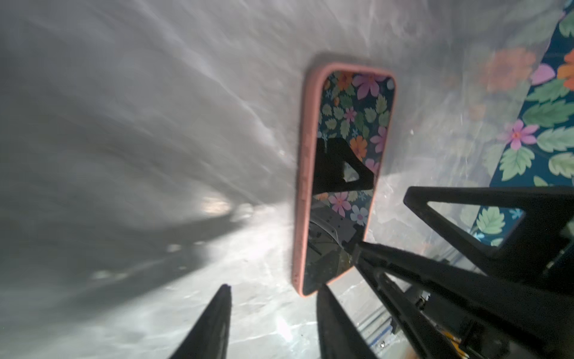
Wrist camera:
### Distance of the pink phone case at pixel (320, 74) from the lens?
[a] 10cm
[b] 3cm
[c] 5cm
[d] 7cm
a

### Is the pink phone case at pixel (320, 74) rightward of where the gripper currently is?
[a] Yes
[b] No
a

### What is the vertical displacement of the pink phone case at pixel (320, 74) from the gripper axis in the tool frame?
[a] down by 9cm
[b] up by 9cm
b

